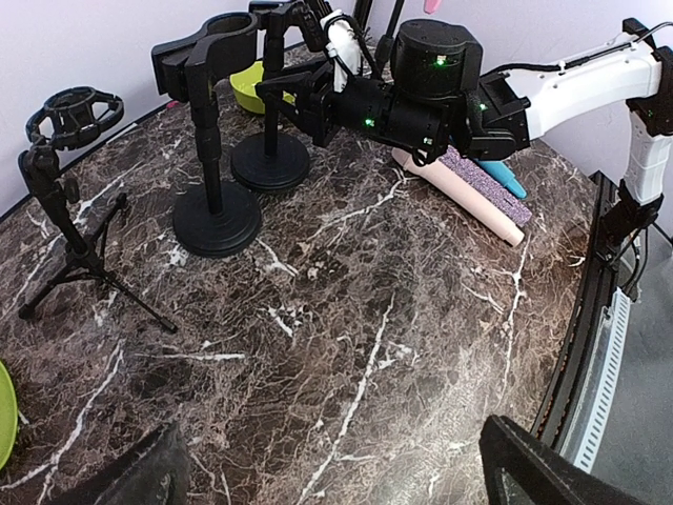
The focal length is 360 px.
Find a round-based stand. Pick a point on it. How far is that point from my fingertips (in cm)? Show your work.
Where the fingertips would meet: pixel (336, 445), depth ≈ 9.2 cm
Round-based stand: pixel (211, 236), depth ≈ 39.6 cm
Forward = object depth − fingertip depth = 39.6 − 9.2 = 30.4 cm
Right of the fingertips ≈ -13.4 cm
Down from the fingertips ≈ -7.4 cm
Total distance = √(forward² + right² + down²) = √(30.4² + (-13.4)² + (-7.4)²) = 34.0 cm
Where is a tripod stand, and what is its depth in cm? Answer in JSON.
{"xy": [68, 109], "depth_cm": 23.3}
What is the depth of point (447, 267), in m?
0.45
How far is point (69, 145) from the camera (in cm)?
24.9
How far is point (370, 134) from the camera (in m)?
0.33
